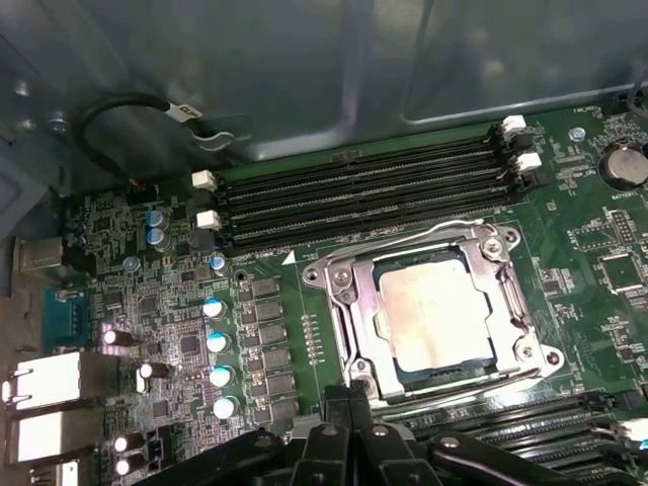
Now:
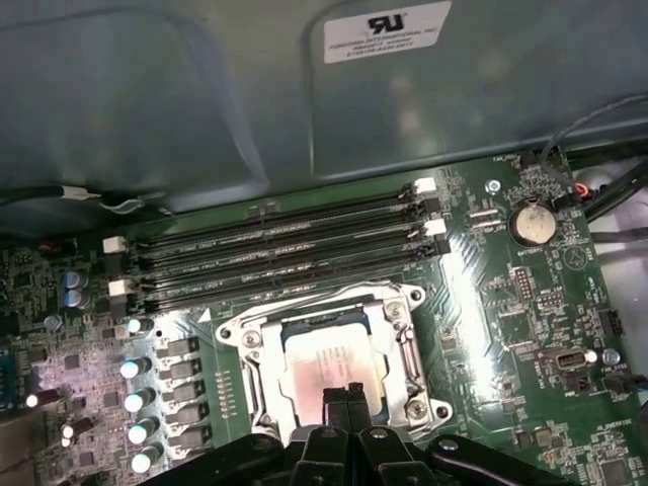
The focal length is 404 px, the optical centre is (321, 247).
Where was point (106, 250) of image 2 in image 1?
[195, 183]
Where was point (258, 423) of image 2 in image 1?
[352, 368]
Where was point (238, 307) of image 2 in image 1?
[323, 249]
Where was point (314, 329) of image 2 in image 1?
[409, 267]
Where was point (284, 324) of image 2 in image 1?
[375, 263]
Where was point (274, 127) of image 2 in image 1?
[390, 26]
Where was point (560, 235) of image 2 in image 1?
out of view
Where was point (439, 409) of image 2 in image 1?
[550, 355]
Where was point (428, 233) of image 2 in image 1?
[523, 167]
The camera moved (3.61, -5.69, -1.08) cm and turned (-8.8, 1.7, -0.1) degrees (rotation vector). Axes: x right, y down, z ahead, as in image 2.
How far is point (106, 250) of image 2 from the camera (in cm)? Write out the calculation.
In image 1: (195, 183)
Lens distortion: small
Corrected for the turn = (195, 183) rotated by (8.8, -1.7, 0.1) degrees = (177, 116)
Disparity in y = 116 - 250 = -134 px
Pixels from centre = 116 - 247 = -131 px
Depth = (focal length · move down - pixels from centre · move ahead) / disparity = (404 · (-5.69) - (-131) · (-1.08)) / (-134) = (-2298.76 - 141.48) / (-134) = -2440.24 / (-134) = 18.2 cm
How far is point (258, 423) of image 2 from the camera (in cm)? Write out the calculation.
In image 1: (352, 368)
Lens distortion: small
Corrected for the turn = (352, 368) rotated by (8.8, -1.7, 0.1) degrees = (339, 303)
Disparity in y = 303 - 423 = -120 px
Pixels from centre = 303 - 247 = 56 px
Depth = (focal length · move down - pixels from centre · move ahead) / disparity = (404 · (-5.69) - 56 · (-1.08)) / (-120) = (-2298.76 - (-60.48)) / (-120) = -2238.28 / (-120) = 18.7 cm
